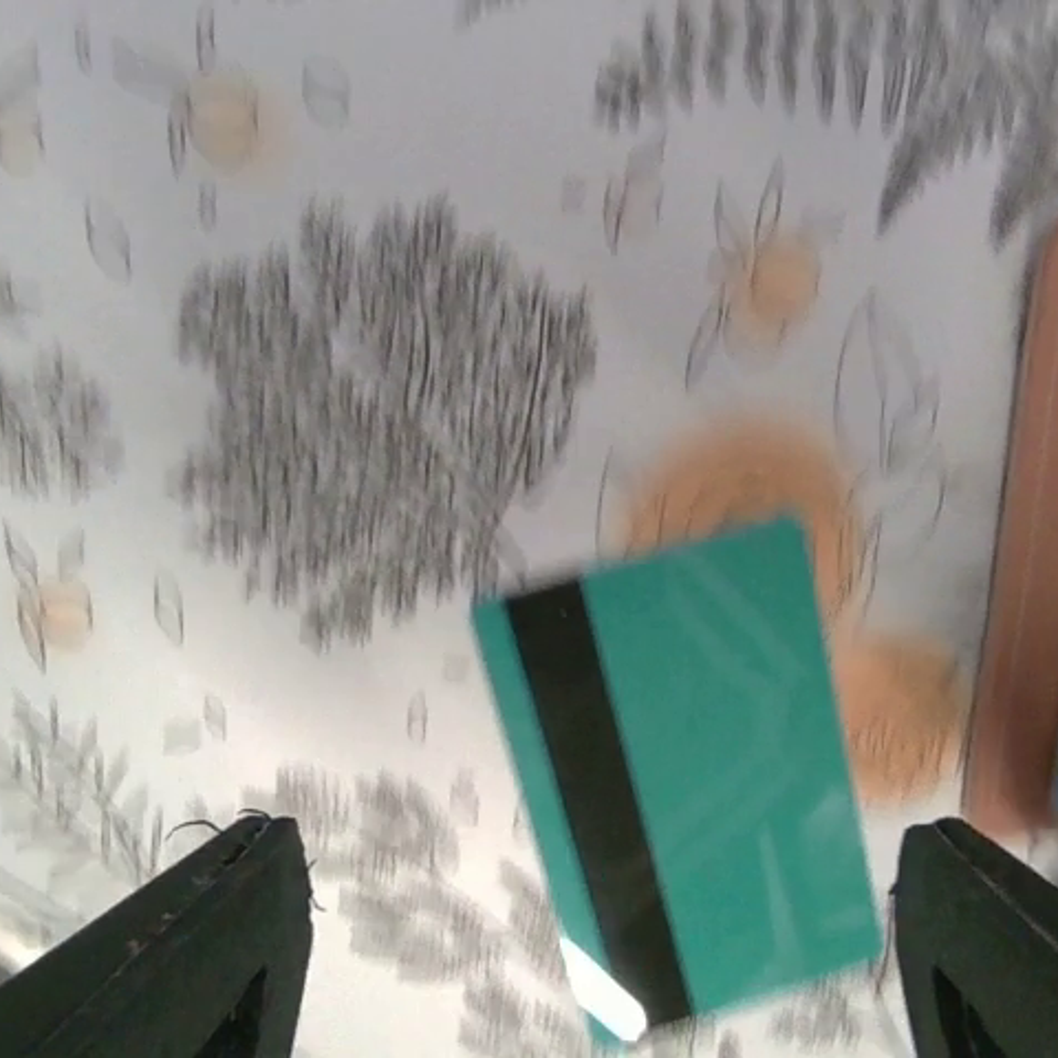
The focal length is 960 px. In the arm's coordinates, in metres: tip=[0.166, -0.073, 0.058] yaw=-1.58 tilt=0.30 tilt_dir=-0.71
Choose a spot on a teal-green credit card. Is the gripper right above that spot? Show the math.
Teal-green credit card: pixel (657, 671)
Spot straight below the gripper: (536, 676)
Gap right in the picture ≈ 0.020 m
Gap up in the picture ≈ 0.000 m
Picture right, in the arm's axes = (cos(yaw), sin(yaw)) = (cos(-1.58), sin(-1.58)) = (-0.009, -1.000)
Picture up, in the arm's axes = (-sin(yaw), cos(yaw)) = (1.000, -0.009)
Move = gap right · picture right + gap up · picture up = 0.020 · (-0.009, -1.000) + 0.000 · (1.000, -0.009) = (0.000, -0.020) m
Target = tip + move = (0.166, -0.073) + (0.000, -0.020) = (0.166, -0.093) m
Length of the move = √(0.000² + (-0.020)²) = 0.02000 m
Lined up (within 0.02 m)? 0.02000 ≥ 0.02, so no
